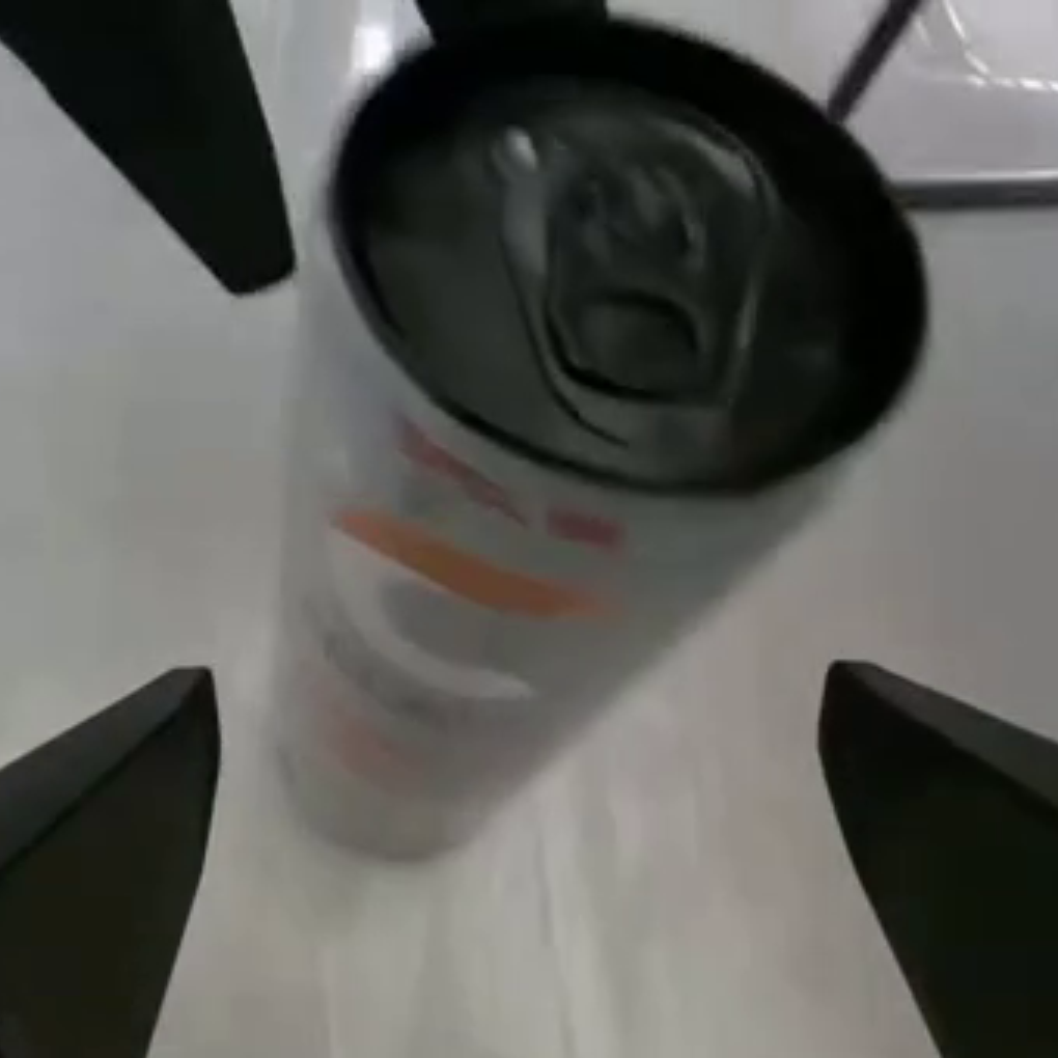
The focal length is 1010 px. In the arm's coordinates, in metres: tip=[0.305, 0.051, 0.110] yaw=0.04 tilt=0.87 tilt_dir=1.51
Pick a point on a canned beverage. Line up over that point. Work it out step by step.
Canned beverage: pixel (611, 290)
Spot straight below the gripper: (406, 917)
Gap right in the picture ≈ 0.003 m
Gap up in the picture ≈ 0.035 m
Picture right, in the arm's axes = (cos(yaw), sin(yaw)) = (cos(0.04), sin(0.04)) = (0.999, 0.040)
Picture up, in the arm's axes = (-sin(yaw), cos(yaw)) = (-0.040, 0.999)
Move = gap right * picture right + gap up * picture up = 0.003 * (0.999, 0.040) + 0.035 * (-0.040, 0.999) = (0.002, 0.035) m
Goal = tip + move = (0.305, 0.051) + (0.002, 0.035) = (0.307, 0.086) m
Length of the move = sqrt(0.002^2 + 0.035^2) = 0.035 m
Already lined up (within 0.02 m)? 0.035 >= 0.02, so no
